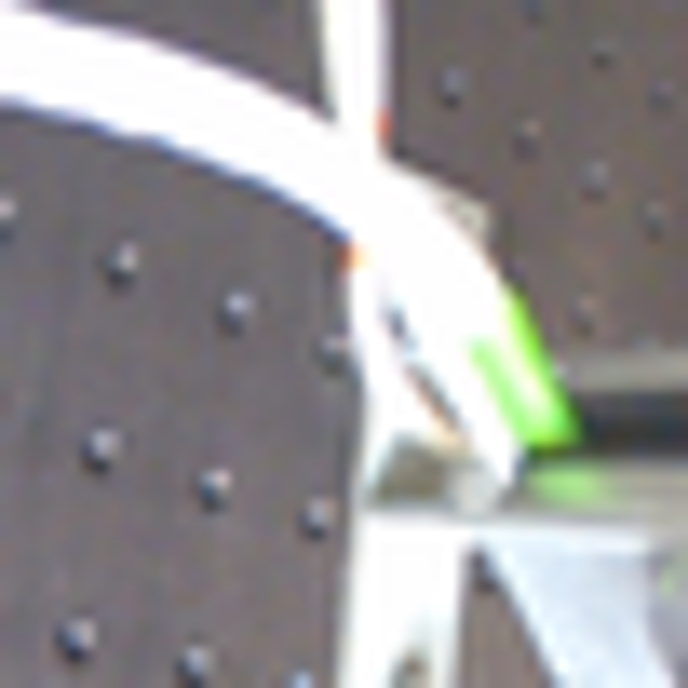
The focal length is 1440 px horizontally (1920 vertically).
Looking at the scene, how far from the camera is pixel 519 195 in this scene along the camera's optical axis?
1.034 feet

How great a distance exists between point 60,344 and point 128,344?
13 millimetres

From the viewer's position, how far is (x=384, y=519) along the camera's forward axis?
0.276 m

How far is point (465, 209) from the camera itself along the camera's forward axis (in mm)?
298

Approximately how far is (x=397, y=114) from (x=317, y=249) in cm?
3.1

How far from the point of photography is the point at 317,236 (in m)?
0.275

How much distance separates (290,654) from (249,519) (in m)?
0.021

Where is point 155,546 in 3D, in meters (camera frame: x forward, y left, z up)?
(0.247, 0.033, -0.026)

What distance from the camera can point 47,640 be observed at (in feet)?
0.762

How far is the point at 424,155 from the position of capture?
0.296 meters

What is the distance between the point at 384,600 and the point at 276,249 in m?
0.056

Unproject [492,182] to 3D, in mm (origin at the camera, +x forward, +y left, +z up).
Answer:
(309, -32, 26)

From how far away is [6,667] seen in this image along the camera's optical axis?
0.227 meters

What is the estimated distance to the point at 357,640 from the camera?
10.77 inches

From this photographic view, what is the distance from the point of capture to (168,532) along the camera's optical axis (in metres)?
0.249

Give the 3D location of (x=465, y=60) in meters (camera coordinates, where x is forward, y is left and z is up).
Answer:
(0.305, -0.026, 0.046)

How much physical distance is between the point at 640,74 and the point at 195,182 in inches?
5.44

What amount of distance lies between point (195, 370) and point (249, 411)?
13 mm
